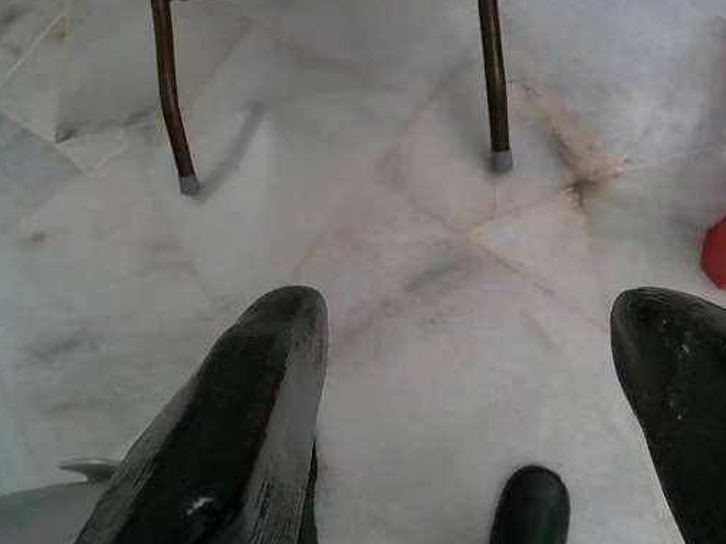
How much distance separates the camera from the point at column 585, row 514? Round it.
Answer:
0.59 meters
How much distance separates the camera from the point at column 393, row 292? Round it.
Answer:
0.69 meters
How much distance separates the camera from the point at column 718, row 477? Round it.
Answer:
0.07 meters
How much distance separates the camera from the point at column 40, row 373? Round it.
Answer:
0.80 meters
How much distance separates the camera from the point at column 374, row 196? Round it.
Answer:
0.72 meters
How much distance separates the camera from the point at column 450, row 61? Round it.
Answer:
0.74 meters
